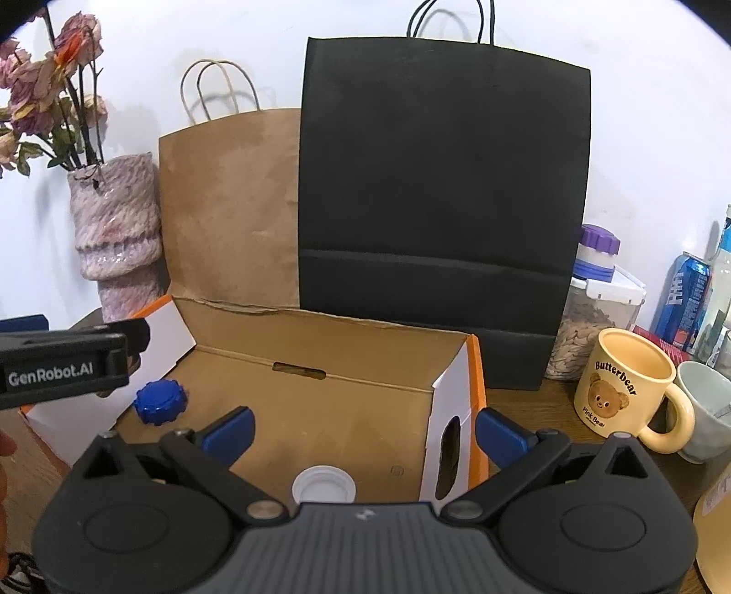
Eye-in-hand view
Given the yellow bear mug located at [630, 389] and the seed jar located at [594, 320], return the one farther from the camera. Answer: seed jar
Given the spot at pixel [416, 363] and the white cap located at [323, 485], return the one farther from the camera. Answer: spot at pixel [416, 363]
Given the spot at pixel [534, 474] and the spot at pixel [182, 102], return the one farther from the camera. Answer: spot at pixel [182, 102]
